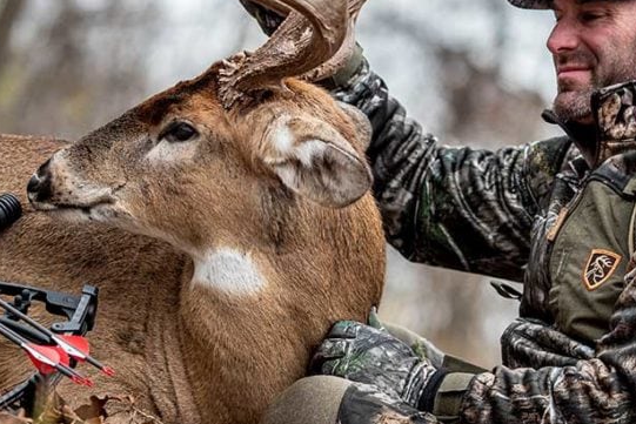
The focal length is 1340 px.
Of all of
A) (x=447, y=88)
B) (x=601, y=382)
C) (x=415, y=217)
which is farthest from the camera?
(x=447, y=88)

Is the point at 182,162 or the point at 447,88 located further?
the point at 447,88

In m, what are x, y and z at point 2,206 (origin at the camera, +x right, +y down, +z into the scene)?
(-1.37, -0.03, 5.85)

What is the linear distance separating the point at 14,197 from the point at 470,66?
1517cm

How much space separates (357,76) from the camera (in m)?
6.34

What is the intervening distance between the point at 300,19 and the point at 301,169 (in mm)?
642

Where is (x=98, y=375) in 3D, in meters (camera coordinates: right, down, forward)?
(-0.88, 0.65, 5.42)

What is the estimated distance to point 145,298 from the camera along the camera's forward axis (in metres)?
5.81

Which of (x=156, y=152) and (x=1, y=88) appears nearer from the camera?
(x=156, y=152)

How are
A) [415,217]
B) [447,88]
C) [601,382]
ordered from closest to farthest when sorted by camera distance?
1. [601,382]
2. [415,217]
3. [447,88]

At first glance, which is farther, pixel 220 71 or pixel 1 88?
pixel 1 88

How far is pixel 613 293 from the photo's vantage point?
5.03 meters

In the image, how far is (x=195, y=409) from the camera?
5549mm

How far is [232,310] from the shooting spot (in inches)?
219

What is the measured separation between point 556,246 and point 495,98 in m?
15.6

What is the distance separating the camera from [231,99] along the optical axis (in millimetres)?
5603

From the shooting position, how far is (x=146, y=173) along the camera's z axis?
220 inches

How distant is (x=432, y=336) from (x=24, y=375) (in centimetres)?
1625

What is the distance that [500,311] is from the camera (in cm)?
2252

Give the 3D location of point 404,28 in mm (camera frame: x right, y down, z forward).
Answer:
(1381, -2908, 21208)

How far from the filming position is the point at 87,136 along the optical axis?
5.70 metres

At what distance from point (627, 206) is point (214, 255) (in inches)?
66.4

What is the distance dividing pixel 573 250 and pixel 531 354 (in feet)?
1.41
